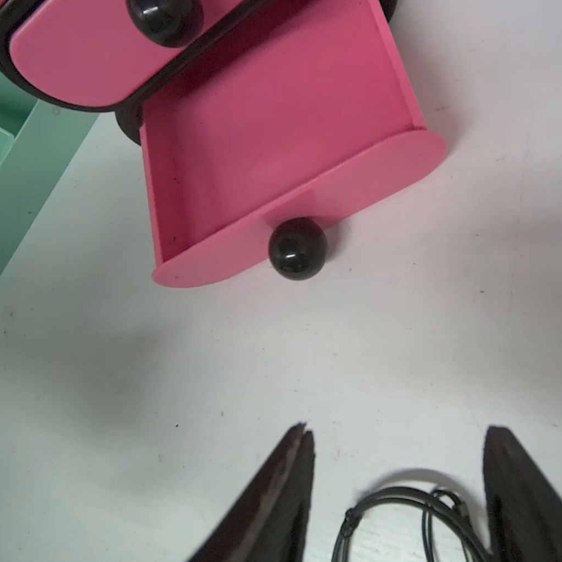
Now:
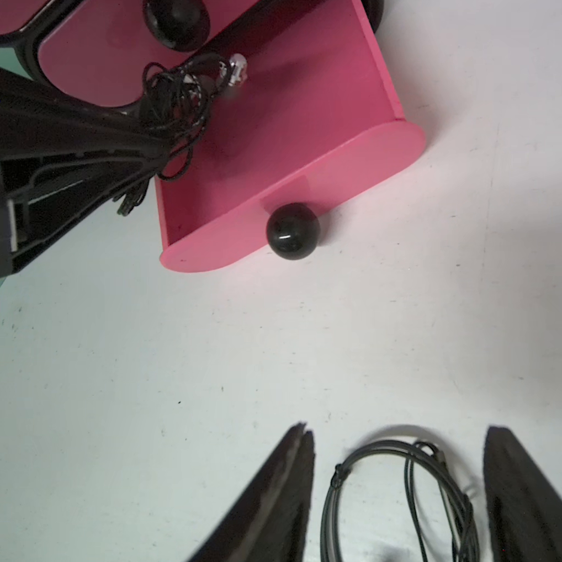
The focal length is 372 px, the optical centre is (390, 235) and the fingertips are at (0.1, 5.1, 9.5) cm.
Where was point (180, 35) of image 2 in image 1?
[170, 28]
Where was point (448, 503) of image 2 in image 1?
[471, 561]
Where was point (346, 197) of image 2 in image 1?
[357, 209]
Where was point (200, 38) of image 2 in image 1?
[192, 31]
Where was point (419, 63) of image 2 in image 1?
[438, 58]
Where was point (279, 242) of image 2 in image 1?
[283, 261]
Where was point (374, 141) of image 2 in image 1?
[389, 152]
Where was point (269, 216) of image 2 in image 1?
[272, 231]
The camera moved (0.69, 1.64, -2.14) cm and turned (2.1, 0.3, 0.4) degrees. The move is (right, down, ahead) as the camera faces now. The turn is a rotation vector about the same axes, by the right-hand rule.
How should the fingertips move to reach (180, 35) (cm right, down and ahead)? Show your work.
Match in image 1: (170, 28)
Lens distortion: small, but non-square pixels can throw off triangulation
Depth by eye ~ 19.1 cm
Right of the camera ~ -10.8 cm
Down from the camera ~ -9.6 cm
From the fingertips = (right, down, depth) - fingertips = (-10.8, -9.6, 19.1) - (0.1, 5.1, 9.5) = (-10.9, -14.7, 9.6) cm
If I closed now, would that point be between the fingertips? no
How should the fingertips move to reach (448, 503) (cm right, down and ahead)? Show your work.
Match in image 1: (471, 561)
Lens distortion: small
With the camera's turn undone = (471, 561) rotated by (-2.1, -0.3, -0.4) degrees = (474, 585)
Disparity in y = 585 - 503 = 82 px
Pixels from centre = 585 - 235 = 350 px
Depth = (focal length * move down - pixels from centre * move ahead) / disparity = (372 * 1.64 - 350 * (-2.14)) / 82 = (610.08 - (-749)) / 82 = 1359.08 / 82 = 16.6 cm
Right of the camera ~ 2.6 cm
Down from the camera ~ 11.2 cm
From the fingertips = (right, down, depth) - fingertips = (2.6, 11.2, 16.6) - (0.1, 5.1, 9.5) = (2.5, 6.1, 7.1) cm
If I closed now, would that point be between the fingertips? no
